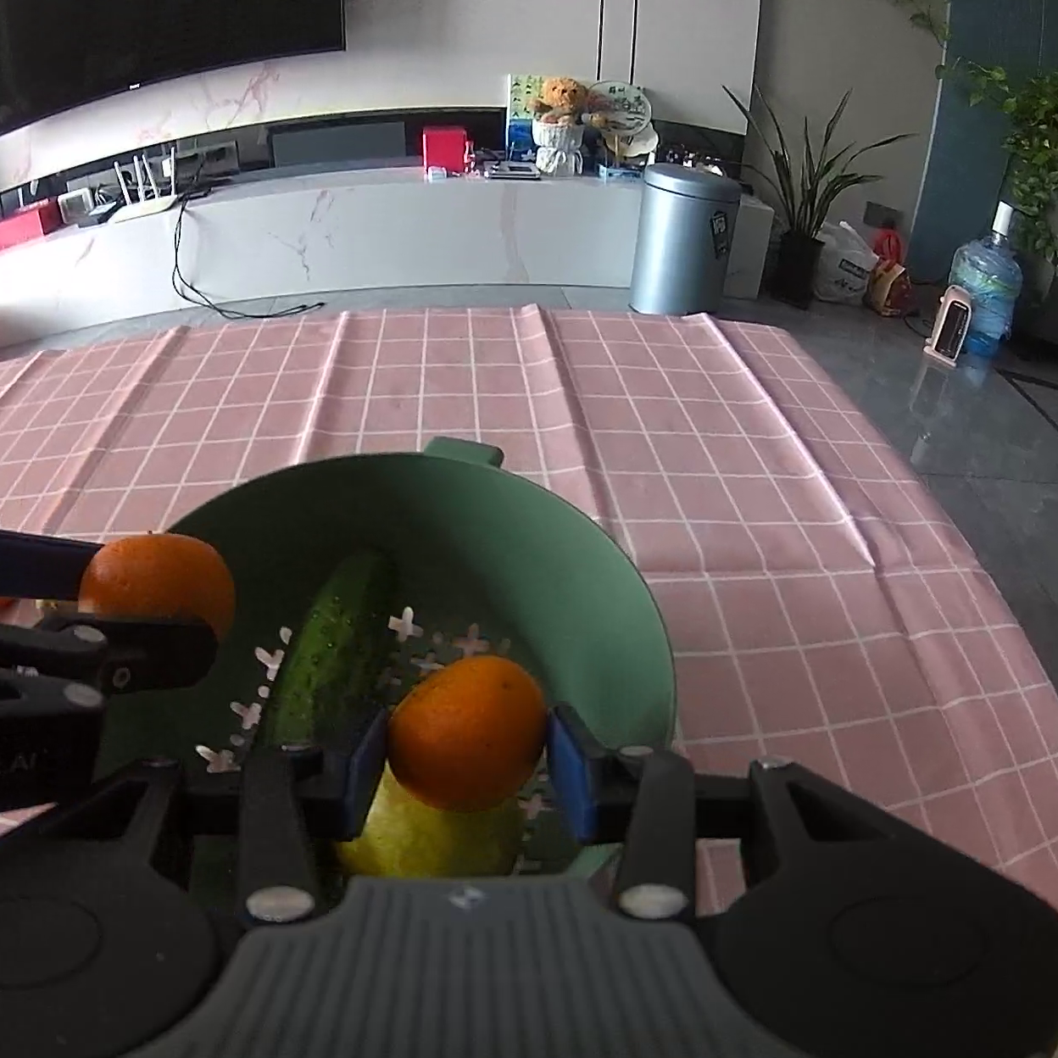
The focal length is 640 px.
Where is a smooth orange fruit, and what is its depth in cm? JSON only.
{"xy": [466, 734], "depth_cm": 12.1}
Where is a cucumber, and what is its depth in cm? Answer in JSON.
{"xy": [325, 688], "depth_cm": 21.6}
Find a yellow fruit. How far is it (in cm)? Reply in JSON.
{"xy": [409, 838], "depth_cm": 17.3}
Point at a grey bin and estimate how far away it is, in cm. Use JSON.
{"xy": [687, 214], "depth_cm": 126.9}
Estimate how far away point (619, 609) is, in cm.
22.0
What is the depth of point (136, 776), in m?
0.083
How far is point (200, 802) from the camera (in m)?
0.084
